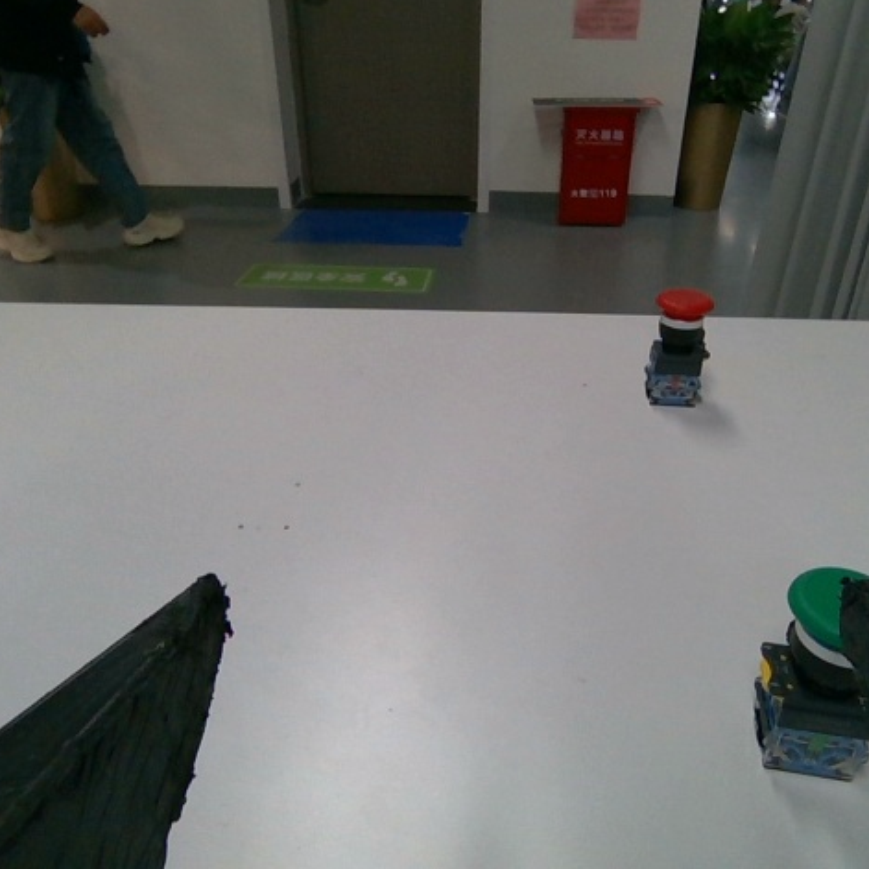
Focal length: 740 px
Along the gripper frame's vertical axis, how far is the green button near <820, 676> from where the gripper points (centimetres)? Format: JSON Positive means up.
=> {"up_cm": -12.3}
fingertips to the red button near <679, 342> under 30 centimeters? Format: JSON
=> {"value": false}
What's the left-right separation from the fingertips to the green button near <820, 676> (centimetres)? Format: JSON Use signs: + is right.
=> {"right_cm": 11.2}
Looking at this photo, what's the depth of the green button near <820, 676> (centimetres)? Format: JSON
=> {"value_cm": 24.5}
